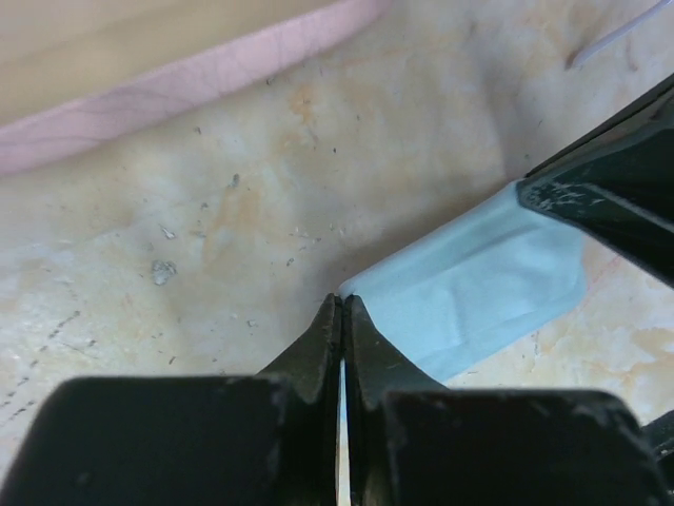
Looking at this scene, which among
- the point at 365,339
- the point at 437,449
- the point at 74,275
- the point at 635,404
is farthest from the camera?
the point at 635,404

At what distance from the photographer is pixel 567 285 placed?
0.193 metres

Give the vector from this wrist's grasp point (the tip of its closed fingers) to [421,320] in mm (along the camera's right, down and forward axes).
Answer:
(33, 9, 26)

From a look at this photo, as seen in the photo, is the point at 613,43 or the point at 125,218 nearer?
the point at 125,218

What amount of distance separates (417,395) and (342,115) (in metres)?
0.149

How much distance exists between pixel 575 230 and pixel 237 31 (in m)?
0.168

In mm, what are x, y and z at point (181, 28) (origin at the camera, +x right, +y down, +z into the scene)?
(-59, -82, 149)

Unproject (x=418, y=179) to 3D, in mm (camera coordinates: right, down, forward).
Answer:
(32, -31, 175)

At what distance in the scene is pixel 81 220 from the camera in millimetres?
146

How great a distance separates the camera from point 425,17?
17.0cm

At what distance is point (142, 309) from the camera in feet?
0.504

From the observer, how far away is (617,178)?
0.135 m

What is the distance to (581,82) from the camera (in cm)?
19.0

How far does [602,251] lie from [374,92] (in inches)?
5.36

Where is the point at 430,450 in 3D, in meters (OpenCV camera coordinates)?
(0.007, 0.015, 0.030)

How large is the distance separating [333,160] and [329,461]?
0.125 meters

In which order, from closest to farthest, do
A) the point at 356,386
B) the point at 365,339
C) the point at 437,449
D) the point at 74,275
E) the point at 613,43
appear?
the point at 437,449 < the point at 356,386 < the point at 365,339 < the point at 74,275 < the point at 613,43

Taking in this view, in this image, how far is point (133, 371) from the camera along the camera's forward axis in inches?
6.08

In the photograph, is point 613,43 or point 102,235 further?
point 613,43

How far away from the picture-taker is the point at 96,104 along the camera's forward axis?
0.324ft

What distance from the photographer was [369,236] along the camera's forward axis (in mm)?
172

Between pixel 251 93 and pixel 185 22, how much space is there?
0.033 meters

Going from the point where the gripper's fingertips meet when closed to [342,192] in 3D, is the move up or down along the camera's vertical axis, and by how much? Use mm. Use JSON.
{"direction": "up", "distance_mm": 44}

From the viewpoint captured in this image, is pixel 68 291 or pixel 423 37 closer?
pixel 68 291

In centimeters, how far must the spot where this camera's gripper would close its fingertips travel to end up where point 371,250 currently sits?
3.3

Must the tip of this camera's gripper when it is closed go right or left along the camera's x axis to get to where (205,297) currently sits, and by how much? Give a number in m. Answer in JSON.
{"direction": "left", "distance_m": 0.054}
